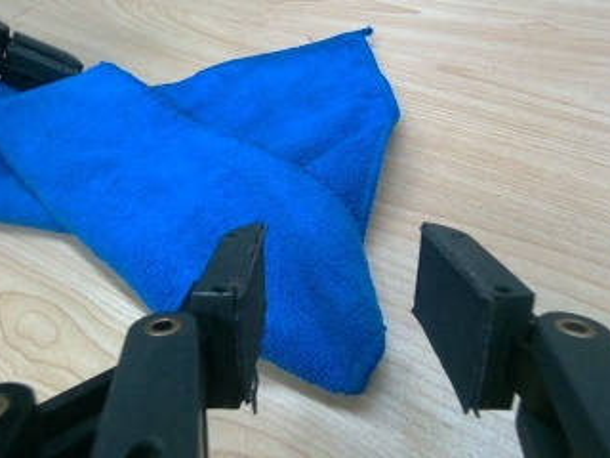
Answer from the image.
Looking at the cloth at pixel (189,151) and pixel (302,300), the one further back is the cloth at pixel (189,151).
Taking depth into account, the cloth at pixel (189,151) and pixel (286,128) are 0.051 m apart.
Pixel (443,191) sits 0.183 m from the camera.
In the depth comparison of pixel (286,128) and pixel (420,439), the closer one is pixel (420,439).
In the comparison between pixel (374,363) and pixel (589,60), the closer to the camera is pixel (374,363).
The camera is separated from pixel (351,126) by 0.204 m.
